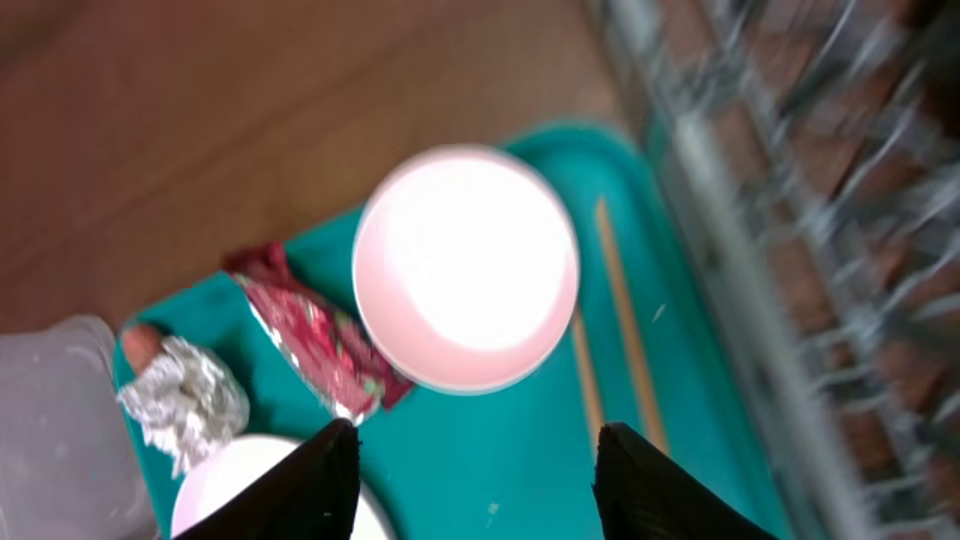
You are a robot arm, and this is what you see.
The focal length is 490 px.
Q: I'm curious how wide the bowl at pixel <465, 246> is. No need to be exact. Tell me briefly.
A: About 5 in, judging by the image.
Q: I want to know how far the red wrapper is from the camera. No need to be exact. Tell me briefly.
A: Depth: 11 in.
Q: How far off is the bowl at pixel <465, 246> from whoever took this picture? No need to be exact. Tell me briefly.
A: 10 in or so.
